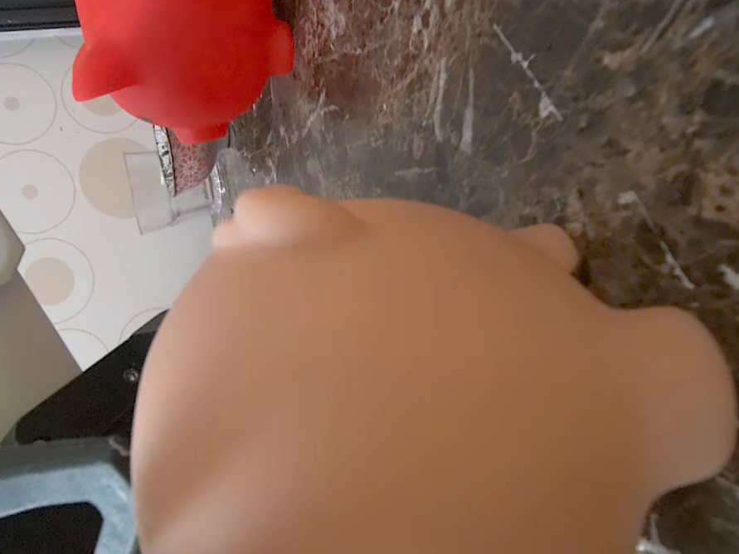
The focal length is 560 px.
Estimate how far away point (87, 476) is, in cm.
12.3
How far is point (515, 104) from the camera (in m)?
0.149
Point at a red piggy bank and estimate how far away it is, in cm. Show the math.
Location: (188, 41)
Opposite edges: (76, 4), (271, 4)
Size in pixels = 271 - 76 = 195 px
Real size: about 9.5 cm
Depth = focal length * real size / size in pixels = 560 * 9.5 / 195 = 27.3 cm
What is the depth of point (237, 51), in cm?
28.3
